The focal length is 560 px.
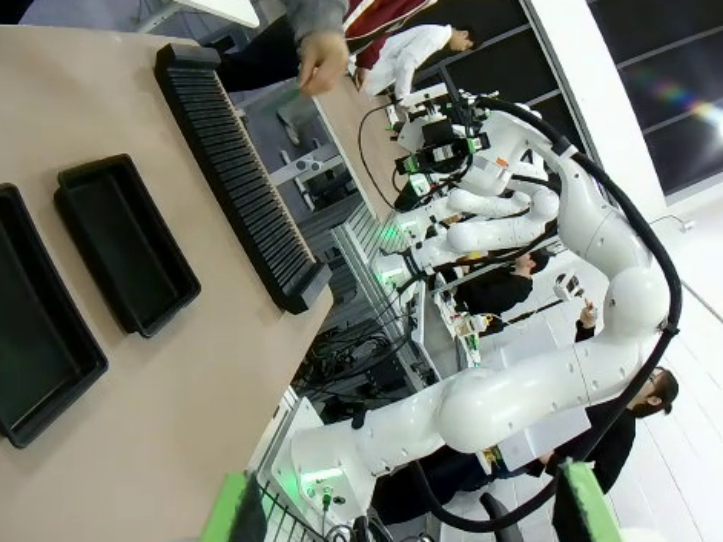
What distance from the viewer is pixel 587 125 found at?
403.1cm

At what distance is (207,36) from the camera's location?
295.0 centimetres

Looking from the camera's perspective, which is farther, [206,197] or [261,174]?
[261,174]

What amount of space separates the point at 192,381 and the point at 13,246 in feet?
0.860

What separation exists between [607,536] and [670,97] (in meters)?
4.681

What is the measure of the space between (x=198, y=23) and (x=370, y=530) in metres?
3.017

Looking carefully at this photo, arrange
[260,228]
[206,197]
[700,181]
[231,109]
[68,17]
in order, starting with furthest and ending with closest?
[700,181]
[68,17]
[231,109]
[260,228]
[206,197]

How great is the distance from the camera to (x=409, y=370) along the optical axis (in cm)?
224.9

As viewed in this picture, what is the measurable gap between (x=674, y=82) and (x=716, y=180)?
0.899 meters

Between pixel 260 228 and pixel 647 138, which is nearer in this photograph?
pixel 260 228

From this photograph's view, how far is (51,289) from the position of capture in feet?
1.429

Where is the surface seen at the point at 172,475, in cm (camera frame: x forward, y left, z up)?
(50.7, 19.3, -20.0)

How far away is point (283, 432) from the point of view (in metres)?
0.984

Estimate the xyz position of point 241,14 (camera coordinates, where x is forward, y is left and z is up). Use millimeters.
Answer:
(1352, 328, 683)

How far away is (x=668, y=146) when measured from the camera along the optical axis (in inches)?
155.14

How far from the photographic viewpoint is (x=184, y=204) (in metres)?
0.756

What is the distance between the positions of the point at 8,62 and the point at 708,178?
476.6 cm

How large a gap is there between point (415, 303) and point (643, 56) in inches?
123.81

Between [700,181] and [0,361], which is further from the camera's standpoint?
[700,181]

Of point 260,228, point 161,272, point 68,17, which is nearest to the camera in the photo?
point 161,272

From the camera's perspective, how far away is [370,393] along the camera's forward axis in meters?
2.537

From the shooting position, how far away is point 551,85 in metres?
4.067

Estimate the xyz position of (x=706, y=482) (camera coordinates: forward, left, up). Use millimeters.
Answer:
(1930, -1477, -904)
